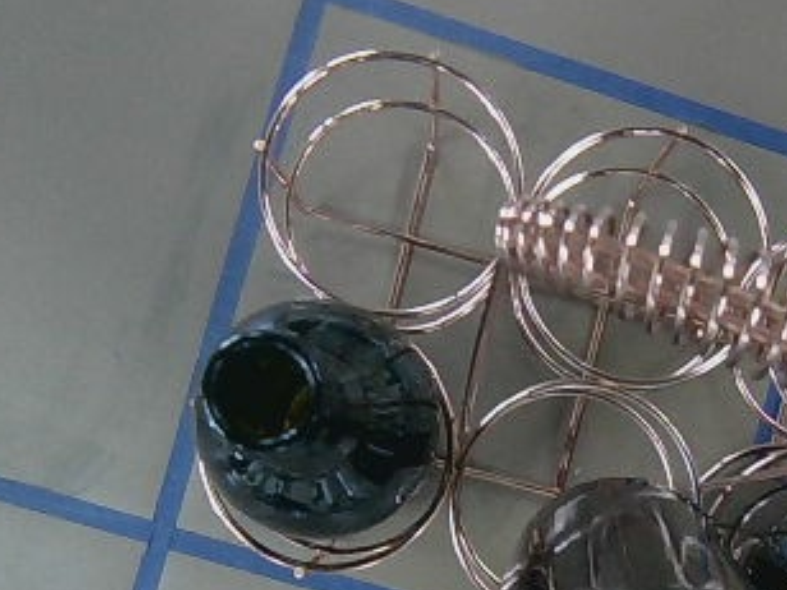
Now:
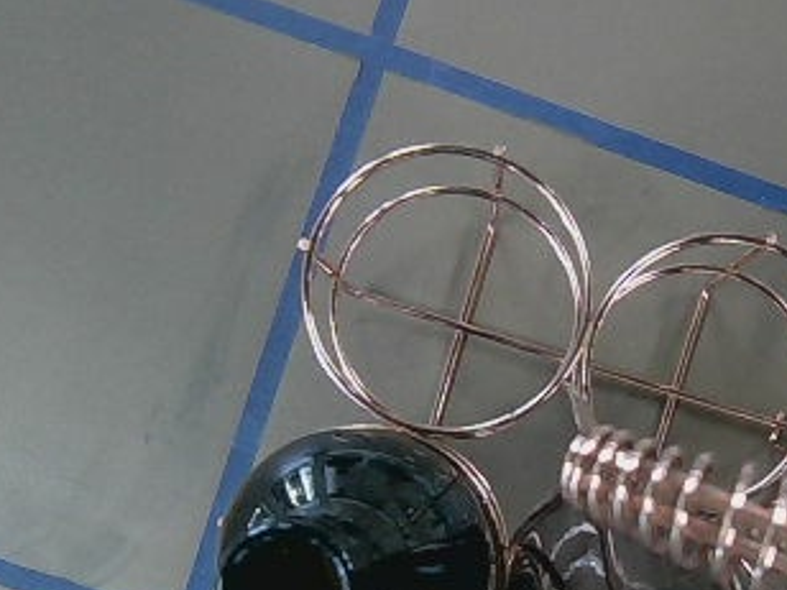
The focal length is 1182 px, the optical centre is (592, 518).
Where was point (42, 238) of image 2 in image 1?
[10, 169]
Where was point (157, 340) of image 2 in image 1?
[123, 262]
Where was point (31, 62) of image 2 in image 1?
out of view
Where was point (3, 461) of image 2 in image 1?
out of view
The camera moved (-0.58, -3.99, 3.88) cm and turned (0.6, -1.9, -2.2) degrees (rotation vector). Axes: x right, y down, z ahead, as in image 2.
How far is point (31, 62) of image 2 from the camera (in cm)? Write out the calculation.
Match in image 1: out of view, so can't triangulate
Depth ~ 45.0 cm
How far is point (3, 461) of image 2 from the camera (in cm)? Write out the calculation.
Match in image 1: out of view, so can't triangulate
Depth ~ 45.9 cm
